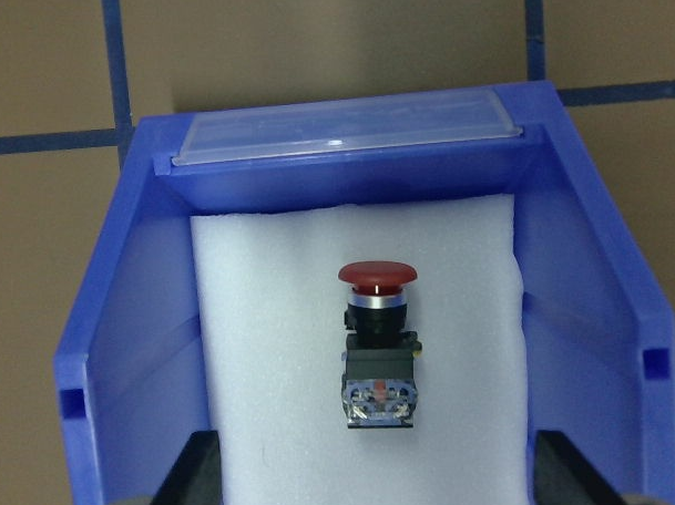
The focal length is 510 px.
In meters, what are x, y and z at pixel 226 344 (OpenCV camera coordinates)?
(-0.059, 0.050, 0.276)

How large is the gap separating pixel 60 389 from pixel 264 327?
0.117 meters

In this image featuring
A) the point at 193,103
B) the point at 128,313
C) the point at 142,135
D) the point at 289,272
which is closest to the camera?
the point at 128,313

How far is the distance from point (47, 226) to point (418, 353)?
22.9 cm

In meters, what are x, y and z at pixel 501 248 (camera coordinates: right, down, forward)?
(0.084, -0.002, 0.264)

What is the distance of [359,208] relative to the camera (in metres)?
0.268

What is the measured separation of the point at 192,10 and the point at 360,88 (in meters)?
0.105

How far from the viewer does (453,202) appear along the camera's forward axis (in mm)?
264

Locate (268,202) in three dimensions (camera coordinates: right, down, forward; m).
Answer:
(-0.036, -0.026, 0.267)

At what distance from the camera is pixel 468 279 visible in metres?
0.267

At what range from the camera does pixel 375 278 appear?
23.7 cm

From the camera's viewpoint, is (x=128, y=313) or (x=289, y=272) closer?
(x=128, y=313)

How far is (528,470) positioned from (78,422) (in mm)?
222

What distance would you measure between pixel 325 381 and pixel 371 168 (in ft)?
0.382

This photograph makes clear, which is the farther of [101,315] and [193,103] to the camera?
[193,103]

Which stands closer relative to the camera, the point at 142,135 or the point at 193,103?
the point at 142,135

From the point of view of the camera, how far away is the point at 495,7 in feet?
0.939

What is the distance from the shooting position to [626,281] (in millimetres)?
167

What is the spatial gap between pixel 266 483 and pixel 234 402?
0.161ft

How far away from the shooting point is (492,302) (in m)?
0.267

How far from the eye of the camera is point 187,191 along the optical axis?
251 millimetres

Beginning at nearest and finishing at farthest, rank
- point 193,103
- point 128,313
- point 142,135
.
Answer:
point 128,313 → point 142,135 → point 193,103

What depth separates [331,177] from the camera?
24.7 cm
